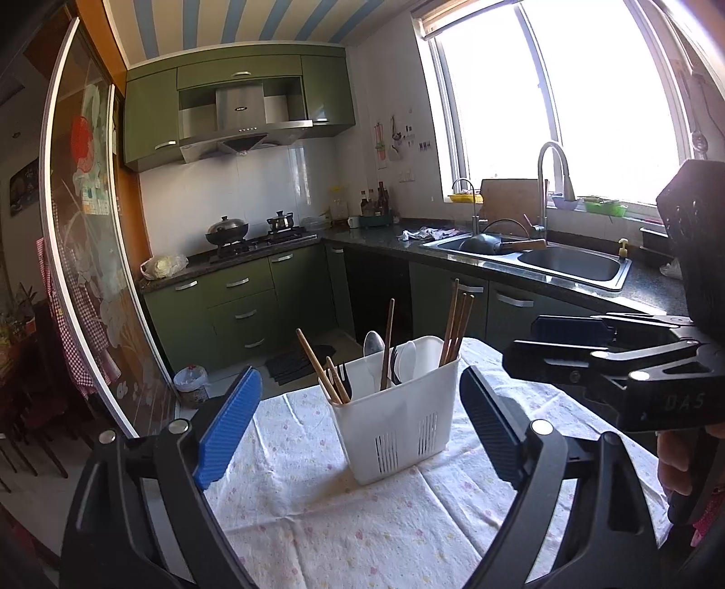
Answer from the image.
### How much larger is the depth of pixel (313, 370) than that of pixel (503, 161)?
0.57 m

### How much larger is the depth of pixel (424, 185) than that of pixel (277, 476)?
1.35 m

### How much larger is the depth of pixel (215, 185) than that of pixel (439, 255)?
0.91 m

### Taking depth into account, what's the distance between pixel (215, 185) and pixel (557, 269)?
2.31 m

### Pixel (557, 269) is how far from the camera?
0.93 m

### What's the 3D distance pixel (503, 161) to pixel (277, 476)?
1.59 m

